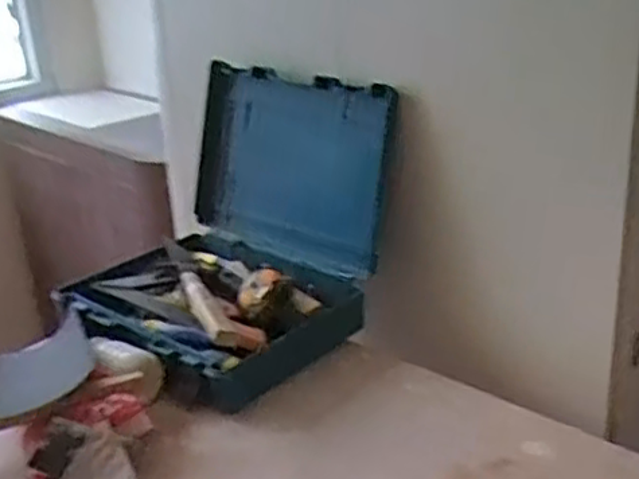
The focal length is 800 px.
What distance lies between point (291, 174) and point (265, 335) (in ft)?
1.18

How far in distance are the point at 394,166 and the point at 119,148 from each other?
0.92 m

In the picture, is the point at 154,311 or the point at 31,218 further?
the point at 31,218

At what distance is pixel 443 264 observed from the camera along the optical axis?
42.89 inches

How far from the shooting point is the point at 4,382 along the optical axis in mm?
1149

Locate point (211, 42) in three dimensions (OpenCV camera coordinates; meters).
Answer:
(-0.188, -0.345, 1.412)

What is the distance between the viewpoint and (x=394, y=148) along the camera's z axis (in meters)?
1.24

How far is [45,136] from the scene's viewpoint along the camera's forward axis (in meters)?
2.17

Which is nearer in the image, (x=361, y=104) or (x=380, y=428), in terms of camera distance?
(x=380, y=428)

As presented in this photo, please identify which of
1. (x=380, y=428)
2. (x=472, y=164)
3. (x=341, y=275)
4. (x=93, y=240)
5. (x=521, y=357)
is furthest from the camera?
(x=93, y=240)

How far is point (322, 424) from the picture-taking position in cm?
104.2

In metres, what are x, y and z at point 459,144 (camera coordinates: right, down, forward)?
(0.163, -0.111, 0.926)

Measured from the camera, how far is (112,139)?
1.97 meters

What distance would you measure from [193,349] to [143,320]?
0.429 feet

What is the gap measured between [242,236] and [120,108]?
1.32m

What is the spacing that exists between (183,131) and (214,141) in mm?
128

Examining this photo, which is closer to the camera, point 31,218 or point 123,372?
point 123,372

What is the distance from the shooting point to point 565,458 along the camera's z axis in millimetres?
928

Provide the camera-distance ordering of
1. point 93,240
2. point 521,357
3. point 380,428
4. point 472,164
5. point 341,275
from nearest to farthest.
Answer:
1. point 472,164
2. point 380,428
3. point 521,357
4. point 341,275
5. point 93,240

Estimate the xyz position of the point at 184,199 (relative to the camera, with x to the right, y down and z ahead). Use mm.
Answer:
(-263, -78, 1582)

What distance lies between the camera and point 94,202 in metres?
2.13

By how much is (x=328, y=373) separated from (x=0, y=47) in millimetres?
1969

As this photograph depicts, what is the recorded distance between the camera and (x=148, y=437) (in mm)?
968
